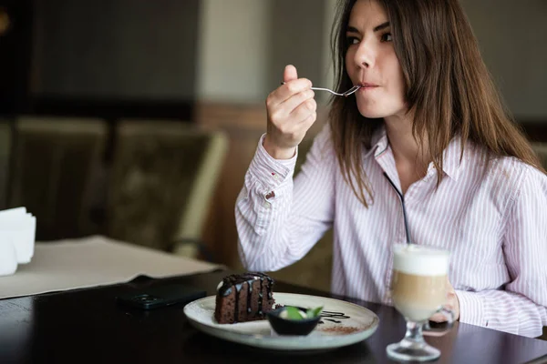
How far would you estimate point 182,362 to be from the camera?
851 mm

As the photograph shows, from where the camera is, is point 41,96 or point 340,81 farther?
point 41,96

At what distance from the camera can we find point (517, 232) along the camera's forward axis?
134 centimetres

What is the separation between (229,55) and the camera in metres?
4.88

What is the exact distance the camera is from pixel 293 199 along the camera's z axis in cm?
164

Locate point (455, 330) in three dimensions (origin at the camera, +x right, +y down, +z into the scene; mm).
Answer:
(279, 229, 1056)

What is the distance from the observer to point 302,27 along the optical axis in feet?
16.7

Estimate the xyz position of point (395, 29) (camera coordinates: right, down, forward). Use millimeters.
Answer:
(244, -306, 1378)

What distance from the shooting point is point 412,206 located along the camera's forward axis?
4.90 feet

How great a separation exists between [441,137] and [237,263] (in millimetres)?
1305

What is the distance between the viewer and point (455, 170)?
144 centimetres

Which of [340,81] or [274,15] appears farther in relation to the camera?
[274,15]

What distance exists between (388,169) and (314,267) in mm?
464

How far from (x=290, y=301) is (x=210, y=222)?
2448mm

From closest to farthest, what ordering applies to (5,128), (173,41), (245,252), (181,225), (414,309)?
(414,309)
(245,252)
(181,225)
(5,128)
(173,41)

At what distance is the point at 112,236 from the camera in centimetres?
251

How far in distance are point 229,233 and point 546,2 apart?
244 cm

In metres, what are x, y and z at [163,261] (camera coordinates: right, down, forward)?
(-0.25, 0.18, 1.59)

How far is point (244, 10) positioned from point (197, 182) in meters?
2.94

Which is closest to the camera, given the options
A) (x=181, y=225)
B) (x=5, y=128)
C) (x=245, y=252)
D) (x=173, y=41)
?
(x=245, y=252)

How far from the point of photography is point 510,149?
1.41 m

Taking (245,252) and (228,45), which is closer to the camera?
(245,252)

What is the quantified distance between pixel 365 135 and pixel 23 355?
3.28 feet
